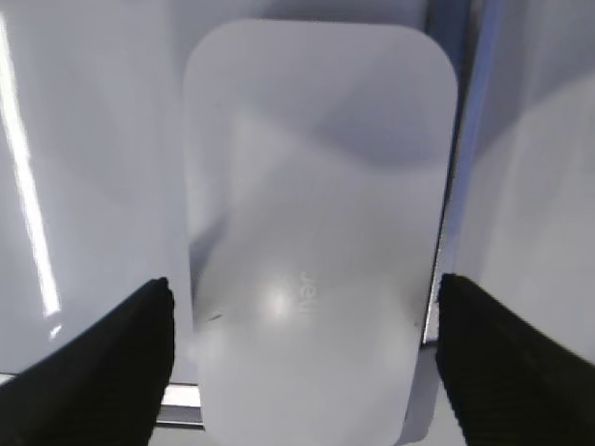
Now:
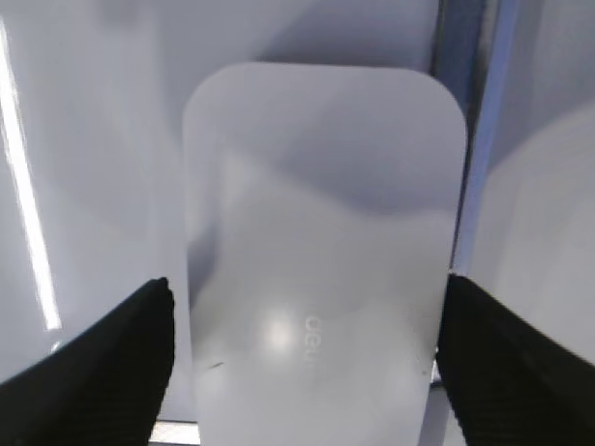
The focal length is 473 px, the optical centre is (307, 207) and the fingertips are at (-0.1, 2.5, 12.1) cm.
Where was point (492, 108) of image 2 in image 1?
[484, 71]
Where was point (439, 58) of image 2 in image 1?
[433, 19]
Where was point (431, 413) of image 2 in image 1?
[421, 374]
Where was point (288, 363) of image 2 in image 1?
[285, 322]
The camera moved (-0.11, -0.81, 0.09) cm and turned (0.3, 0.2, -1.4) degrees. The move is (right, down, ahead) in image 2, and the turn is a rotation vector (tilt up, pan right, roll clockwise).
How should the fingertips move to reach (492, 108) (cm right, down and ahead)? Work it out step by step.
Same point in image 1: (484, 71)
Lens distortion: small
Without the rotation = (484, 71) rotated by (-0.3, -0.2, 1.4) degrees = (485, 78)
Disparity in y = 78 - 108 = -30 px
Pixels from centre = 78 - 207 = -129 px
Depth = (focal length * move down - pixels from centre * move ahead) / disparity = (473 * (-0.81) - (-129) * 0.09) / (-30) = (-383.13 - (-11.61)) / (-30) = -371.52 / (-30) = 12.4 cm
Right of the camera = (x - centre x) * depth / focal length = (492 - 307) * 12.4 / 473 = 4.8 cm
Down from the camera = (y - centre y) * depth / focal length = (108 - 207) * 12.4 / 473 = -2.6 cm
From the fingertips = (right, down, depth) - fingertips = (4.8, -2.6, 12.4) - (-0.1, 2.5, 12.1) = (4.9, -5.1, 0.3) cm
Would closing now pinch that exact spot? no
